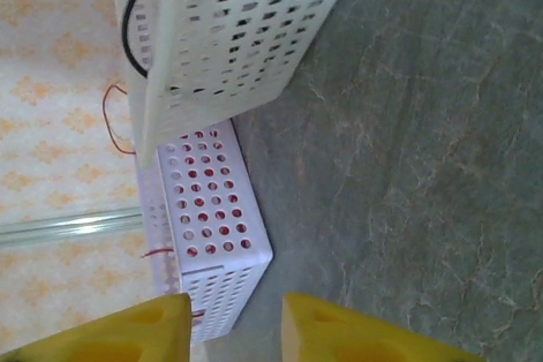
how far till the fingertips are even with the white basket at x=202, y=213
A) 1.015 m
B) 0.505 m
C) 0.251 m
C
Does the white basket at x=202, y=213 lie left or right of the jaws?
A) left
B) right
A
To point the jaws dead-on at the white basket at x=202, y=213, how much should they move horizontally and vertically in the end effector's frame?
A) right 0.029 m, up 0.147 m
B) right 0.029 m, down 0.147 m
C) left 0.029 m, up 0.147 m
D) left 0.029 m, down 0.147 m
D
